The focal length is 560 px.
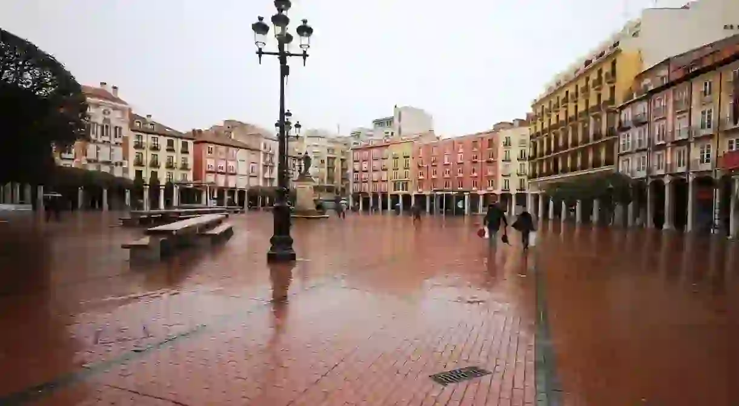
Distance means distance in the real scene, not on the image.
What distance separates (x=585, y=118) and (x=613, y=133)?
4.56m

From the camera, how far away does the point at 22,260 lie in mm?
12477

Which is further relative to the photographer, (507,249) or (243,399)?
(507,249)

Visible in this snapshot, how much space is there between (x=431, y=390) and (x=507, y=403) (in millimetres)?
593

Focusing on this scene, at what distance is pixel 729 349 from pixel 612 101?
4533 centimetres

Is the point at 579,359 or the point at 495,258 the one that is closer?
the point at 579,359

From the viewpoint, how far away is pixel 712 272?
13016 millimetres

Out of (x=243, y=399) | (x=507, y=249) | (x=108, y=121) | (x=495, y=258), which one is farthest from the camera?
(x=108, y=121)

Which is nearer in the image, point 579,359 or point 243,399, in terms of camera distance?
point 243,399

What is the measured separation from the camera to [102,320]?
664 cm

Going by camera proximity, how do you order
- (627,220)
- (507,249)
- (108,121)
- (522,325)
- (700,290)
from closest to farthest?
(522,325) → (700,290) → (507,249) → (627,220) → (108,121)

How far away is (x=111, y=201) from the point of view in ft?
205

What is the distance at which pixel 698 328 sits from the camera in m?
6.96

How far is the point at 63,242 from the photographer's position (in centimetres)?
1733

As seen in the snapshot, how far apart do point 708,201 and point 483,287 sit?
101ft

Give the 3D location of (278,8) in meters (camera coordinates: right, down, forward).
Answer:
(-1.89, -4.04, 11.50)

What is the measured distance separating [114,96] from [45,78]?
52760 millimetres

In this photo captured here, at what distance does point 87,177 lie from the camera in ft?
175

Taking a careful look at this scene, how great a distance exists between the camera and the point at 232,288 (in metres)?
8.97

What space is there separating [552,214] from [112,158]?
50697 mm

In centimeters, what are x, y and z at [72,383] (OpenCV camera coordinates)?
(-238, 145, 445)

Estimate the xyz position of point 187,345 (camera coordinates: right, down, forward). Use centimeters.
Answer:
(-184, 145, 562)

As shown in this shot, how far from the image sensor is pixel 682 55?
39.6 metres
